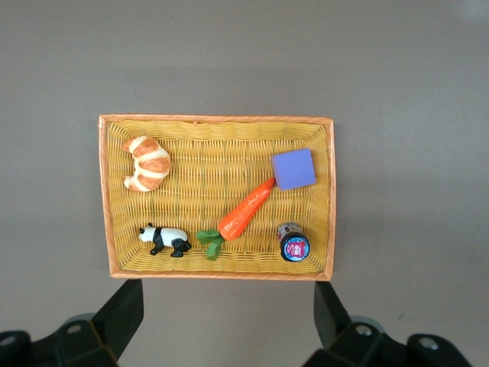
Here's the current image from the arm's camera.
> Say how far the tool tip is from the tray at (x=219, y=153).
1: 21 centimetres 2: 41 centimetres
2
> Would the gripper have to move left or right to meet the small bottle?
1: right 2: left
1
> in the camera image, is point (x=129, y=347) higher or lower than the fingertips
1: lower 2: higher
1
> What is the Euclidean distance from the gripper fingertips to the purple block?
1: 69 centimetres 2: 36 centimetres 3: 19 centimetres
2
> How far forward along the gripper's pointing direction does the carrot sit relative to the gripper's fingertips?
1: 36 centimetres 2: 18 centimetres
1
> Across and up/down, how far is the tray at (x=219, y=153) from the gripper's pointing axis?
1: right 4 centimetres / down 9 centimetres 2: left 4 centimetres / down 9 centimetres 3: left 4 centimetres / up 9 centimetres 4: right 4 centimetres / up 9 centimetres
3
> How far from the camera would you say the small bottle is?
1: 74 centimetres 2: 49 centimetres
2
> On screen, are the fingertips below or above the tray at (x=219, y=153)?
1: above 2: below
2
